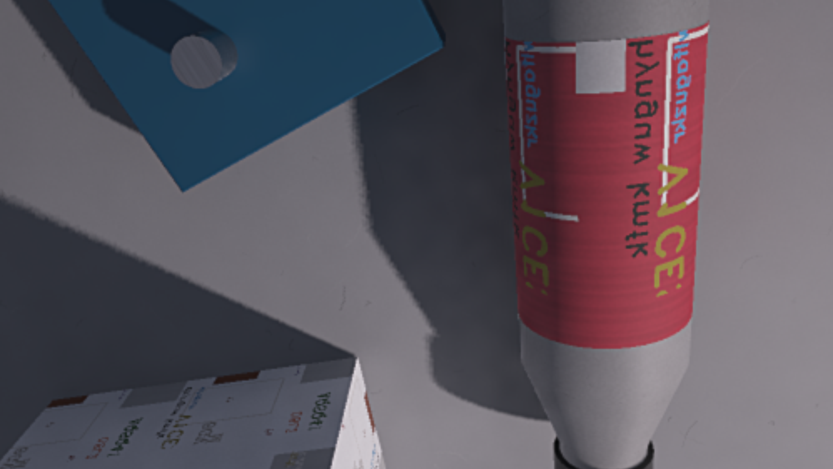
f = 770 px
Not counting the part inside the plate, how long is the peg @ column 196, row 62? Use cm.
1.4
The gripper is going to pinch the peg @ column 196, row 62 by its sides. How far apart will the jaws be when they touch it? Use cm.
1.2
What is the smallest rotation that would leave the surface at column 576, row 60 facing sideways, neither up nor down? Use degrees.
67
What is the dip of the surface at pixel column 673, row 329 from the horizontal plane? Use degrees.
39
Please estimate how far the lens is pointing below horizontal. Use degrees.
69
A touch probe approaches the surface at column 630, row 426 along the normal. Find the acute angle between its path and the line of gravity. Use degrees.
23
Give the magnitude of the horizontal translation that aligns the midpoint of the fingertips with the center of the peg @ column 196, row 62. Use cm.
7.9
